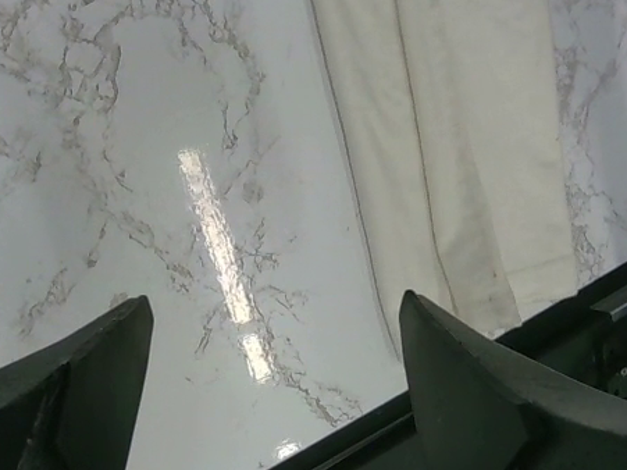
The distance between the lens and the surface at column 53, row 167 is 255 mm.
A straight line from the surface at column 53, row 167 to the surface at column 408, row 3 would be 227 mm long.
Looking through the camera, the surface at column 463, row 301 is about 394 mm away.
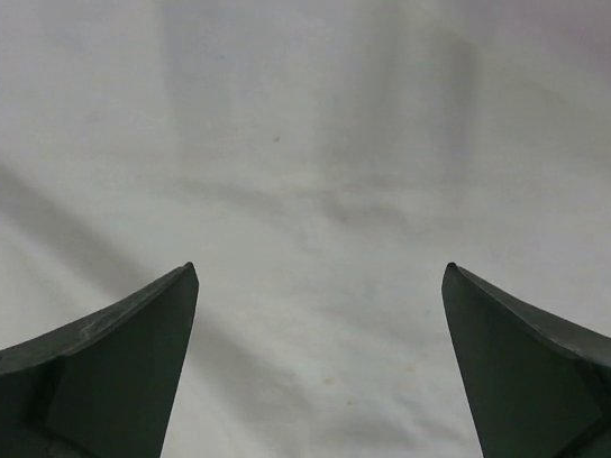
The distance between the lens and the surface at column 81, row 137 is 247 mm.
A straight line from the surface at column 125, row 342 to the surface at column 81, row 137 would be 187 mm long.
Looking through the camera, the surface at column 356, row 429 is about 278 mm away.
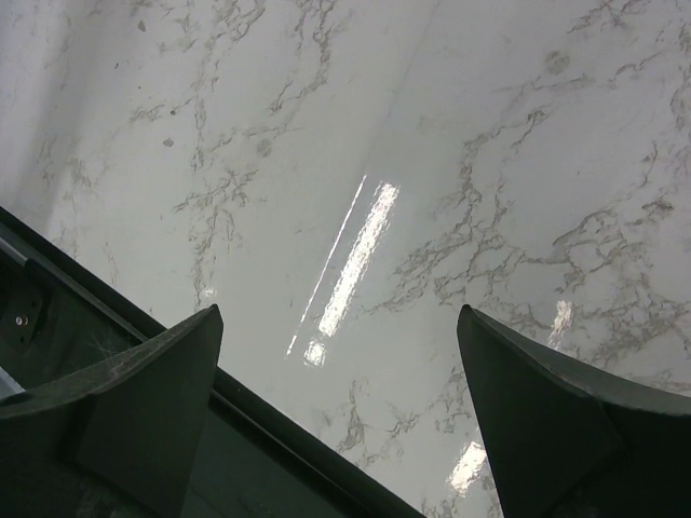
The distance between the lens and the surface at column 461, row 251 is 256 mm.
A straight line from the surface at column 213, row 340 to the surface at column 463, row 413 would be 180 mm long.
Looking through the camera, the surface at column 530, row 221 is about 241 mm away.
